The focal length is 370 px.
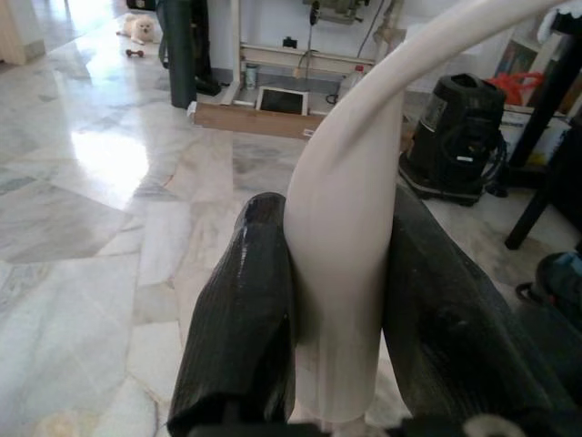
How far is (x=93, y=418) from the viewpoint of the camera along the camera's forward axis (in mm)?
666

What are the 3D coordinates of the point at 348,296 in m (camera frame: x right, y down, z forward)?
(0.011, 0.017, 0.071)

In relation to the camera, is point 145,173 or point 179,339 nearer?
point 179,339

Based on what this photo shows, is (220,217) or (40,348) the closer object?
(40,348)

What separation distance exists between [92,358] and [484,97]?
51.32 inches

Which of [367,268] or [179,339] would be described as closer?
[367,268]

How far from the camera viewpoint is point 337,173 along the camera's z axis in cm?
6.1

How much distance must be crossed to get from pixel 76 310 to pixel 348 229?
94.3cm

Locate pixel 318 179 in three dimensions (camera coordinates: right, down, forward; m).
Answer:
(0.005, -0.005, 0.062)

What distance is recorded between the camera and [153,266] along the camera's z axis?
3.126 ft

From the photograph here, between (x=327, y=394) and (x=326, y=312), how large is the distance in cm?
2.7

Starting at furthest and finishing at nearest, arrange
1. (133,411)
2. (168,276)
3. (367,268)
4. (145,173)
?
(145,173) > (168,276) > (133,411) > (367,268)

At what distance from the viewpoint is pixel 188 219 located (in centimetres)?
111.2

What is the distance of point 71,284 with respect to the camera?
88.4 centimetres

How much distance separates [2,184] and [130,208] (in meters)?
0.41

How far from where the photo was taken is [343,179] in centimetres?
6.1

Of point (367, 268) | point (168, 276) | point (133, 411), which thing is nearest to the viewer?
point (367, 268)

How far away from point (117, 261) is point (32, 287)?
0.623ft

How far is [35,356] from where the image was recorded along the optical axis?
0.75 meters

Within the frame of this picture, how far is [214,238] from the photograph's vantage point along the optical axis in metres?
1.06

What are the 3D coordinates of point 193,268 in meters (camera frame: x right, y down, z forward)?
(-0.260, 0.149, 0.965)

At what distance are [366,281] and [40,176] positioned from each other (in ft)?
4.64

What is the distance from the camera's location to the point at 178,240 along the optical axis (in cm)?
103.7
